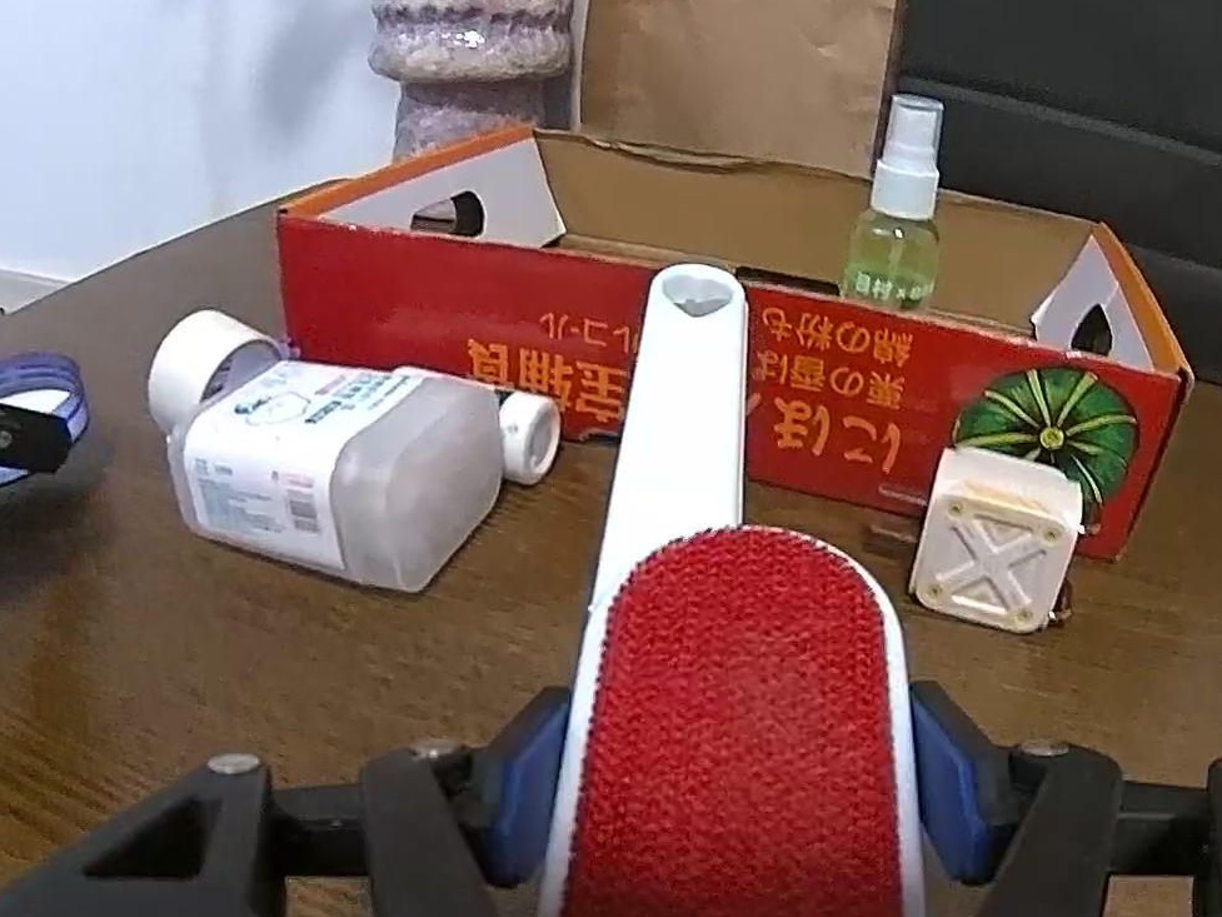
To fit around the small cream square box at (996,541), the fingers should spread 4.3 cm.
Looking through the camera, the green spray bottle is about 31.2 cm away.
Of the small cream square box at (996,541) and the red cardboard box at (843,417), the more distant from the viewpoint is the red cardboard box.
